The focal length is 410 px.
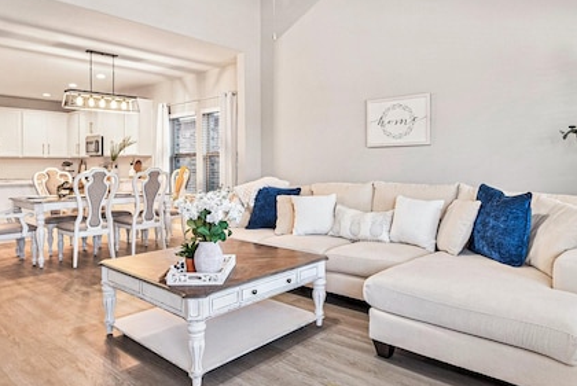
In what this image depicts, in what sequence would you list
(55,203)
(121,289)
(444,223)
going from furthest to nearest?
(55,203) > (444,223) > (121,289)

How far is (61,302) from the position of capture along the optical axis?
345 centimetres

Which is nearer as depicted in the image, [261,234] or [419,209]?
[419,209]

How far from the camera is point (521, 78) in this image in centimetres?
347

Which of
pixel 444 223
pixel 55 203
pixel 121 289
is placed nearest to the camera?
pixel 121 289

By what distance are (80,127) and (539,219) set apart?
9.20m

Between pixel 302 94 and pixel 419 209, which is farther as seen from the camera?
pixel 302 94

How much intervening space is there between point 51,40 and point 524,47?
5030 millimetres

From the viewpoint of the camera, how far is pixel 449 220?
3.18m

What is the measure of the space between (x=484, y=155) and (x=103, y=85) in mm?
6940

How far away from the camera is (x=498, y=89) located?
141 inches

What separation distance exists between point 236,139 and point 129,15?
93.4 inches

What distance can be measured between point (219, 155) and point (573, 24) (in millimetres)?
4851

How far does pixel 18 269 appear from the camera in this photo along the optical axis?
14.7 ft

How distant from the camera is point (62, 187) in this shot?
518 cm

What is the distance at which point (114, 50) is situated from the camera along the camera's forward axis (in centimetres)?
515

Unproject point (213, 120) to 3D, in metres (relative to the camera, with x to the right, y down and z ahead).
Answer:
(-1.25, -1.22, 6.67)

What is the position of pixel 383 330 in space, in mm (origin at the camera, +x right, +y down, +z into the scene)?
(552, 786, 2459)

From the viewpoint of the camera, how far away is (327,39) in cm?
469

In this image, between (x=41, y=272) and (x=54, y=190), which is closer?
(x=41, y=272)

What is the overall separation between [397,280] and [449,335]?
379 millimetres

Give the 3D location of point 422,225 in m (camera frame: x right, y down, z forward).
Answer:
(1.07, 0.25, 3.31)

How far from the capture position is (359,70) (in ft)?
14.6
